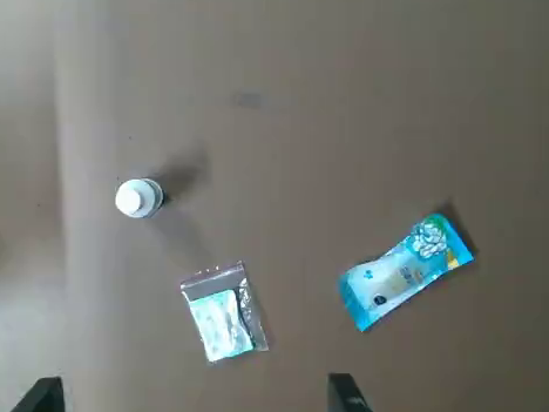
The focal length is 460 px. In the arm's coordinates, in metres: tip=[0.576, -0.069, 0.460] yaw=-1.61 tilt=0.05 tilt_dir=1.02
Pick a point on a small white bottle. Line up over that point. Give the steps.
Small white bottle: pixel (137, 195)
Spot straight below the gripper: (235, 231)
Offset right in the image ≈ -0.108 m
Offset up in the image ≈ 0.051 m
Image right, in the arm's axes = (cos(yaw), sin(yaw)) = (cos(-1.61), sin(-1.61)) = (-0.039, -0.999)
Image up, in the arm's axes = (-sin(yaw), cos(yaw)) = (0.999, -0.039)
Move = offset right × image right + offset up × image up = -0.108 × (-0.039, -0.999) + 0.051 × (0.999, -0.039) = (0.055, 0.106) m
New position = tip + move = (0.576, -0.069) + (0.055, 0.106) = (0.631, 0.037) m
Length of the move = √(0.055² + 0.106²) = 0.119 m
Lined up already (within 0.02 m)? 0.119 ≥ 0.02, so no
